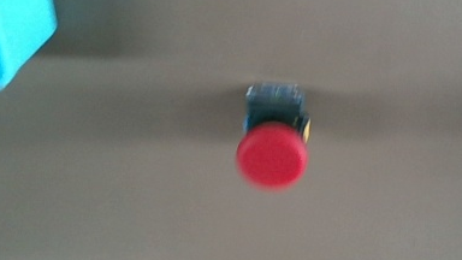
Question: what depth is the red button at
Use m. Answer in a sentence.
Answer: The distance from the camera to the red button is 0.256 metres.

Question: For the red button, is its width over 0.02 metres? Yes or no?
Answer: Yes.

